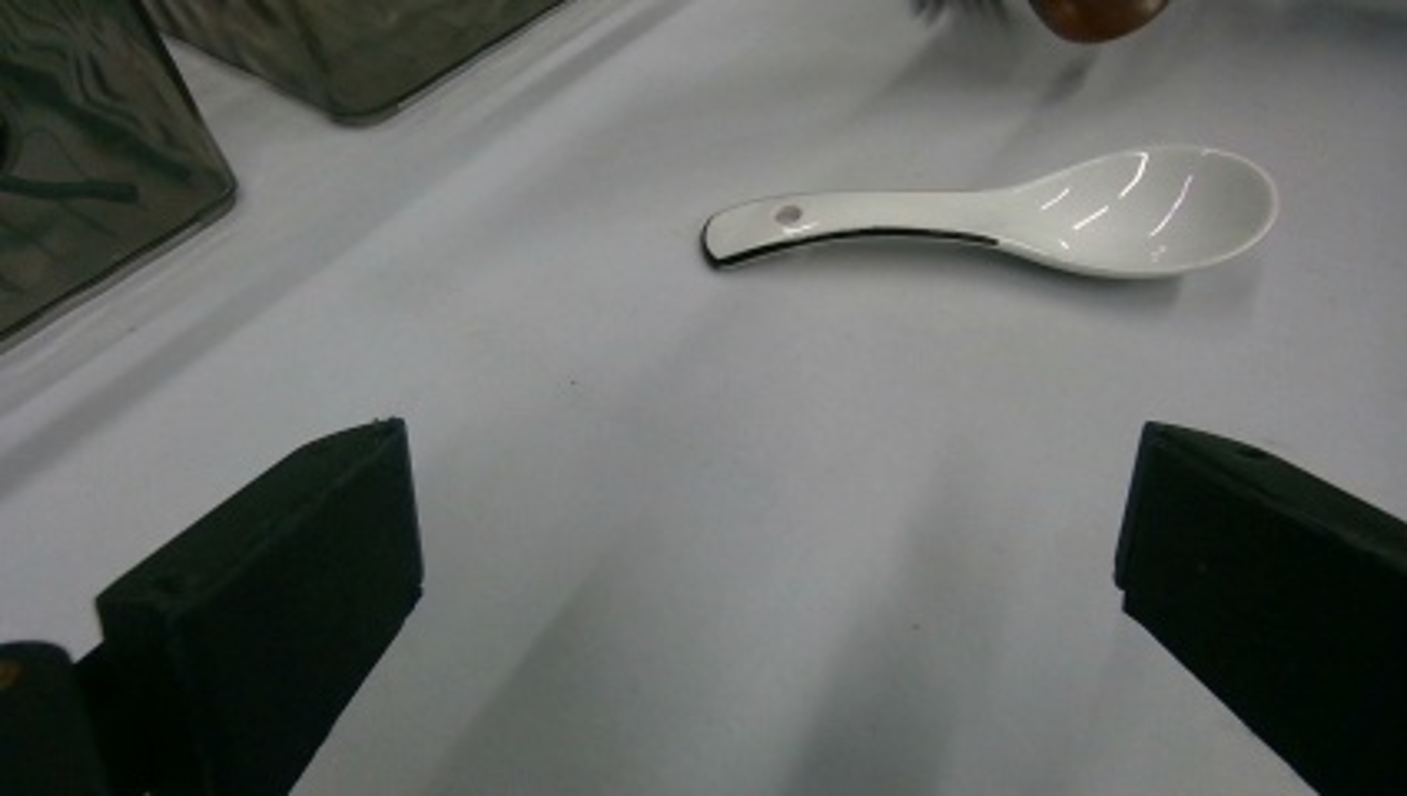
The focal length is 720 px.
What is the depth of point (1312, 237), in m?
0.198
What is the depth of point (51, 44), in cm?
12.8
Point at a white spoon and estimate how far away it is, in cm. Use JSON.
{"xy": [1030, 207], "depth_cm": 17.8}
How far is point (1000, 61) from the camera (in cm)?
24.0
